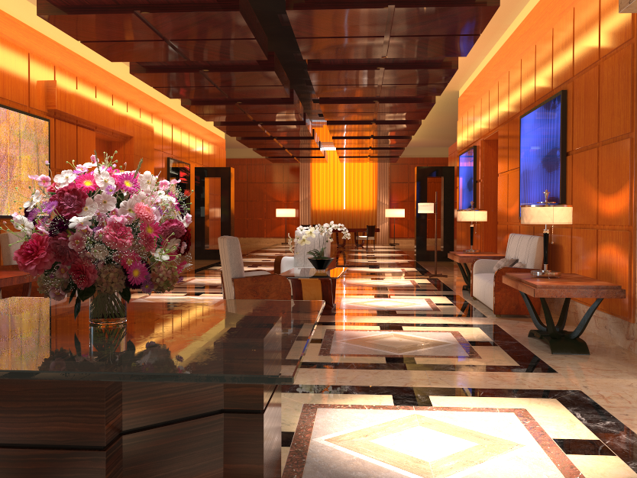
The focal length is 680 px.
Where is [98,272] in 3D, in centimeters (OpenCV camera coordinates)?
(-78, 12, 241)

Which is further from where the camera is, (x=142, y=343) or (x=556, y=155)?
(x=556, y=155)

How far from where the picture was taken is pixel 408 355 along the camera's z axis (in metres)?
5.68

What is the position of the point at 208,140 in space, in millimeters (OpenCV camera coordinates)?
(-3365, -3037, 20697)

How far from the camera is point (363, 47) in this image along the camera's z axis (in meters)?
8.46

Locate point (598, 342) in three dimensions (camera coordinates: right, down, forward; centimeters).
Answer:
(259, 96, 632)

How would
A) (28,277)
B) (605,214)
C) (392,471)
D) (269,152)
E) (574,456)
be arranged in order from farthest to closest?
1. (269,152)
2. (28,277)
3. (605,214)
4. (574,456)
5. (392,471)

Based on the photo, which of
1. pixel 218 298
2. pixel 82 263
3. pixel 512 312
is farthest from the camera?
pixel 218 298

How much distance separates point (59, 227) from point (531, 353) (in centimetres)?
448

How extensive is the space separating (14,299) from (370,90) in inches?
347

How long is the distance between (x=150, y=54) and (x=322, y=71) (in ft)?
8.16

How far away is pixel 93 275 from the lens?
7.82 feet

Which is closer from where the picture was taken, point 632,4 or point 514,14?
point 632,4

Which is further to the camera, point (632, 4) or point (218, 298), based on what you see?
point (218, 298)

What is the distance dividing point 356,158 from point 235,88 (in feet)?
44.3

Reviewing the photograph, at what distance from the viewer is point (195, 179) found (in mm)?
18146

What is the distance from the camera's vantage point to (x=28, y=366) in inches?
72.6

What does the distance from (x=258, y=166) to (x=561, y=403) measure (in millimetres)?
26108

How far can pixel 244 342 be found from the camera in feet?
7.24

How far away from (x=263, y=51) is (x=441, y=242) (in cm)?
1055

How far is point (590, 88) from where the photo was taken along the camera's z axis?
22.4 feet

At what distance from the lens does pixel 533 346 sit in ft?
20.1

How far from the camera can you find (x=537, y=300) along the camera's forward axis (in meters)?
7.77
